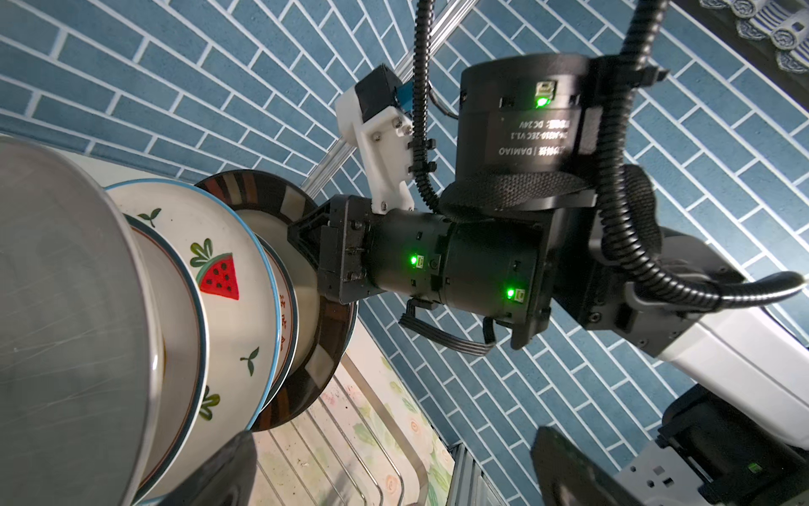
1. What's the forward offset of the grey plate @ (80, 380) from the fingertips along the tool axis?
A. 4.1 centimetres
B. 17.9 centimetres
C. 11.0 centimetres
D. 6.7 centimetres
A.
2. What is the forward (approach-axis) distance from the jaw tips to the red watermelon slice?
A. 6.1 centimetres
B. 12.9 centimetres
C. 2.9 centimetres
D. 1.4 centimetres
B.
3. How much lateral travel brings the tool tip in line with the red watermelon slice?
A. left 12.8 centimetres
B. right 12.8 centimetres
A.
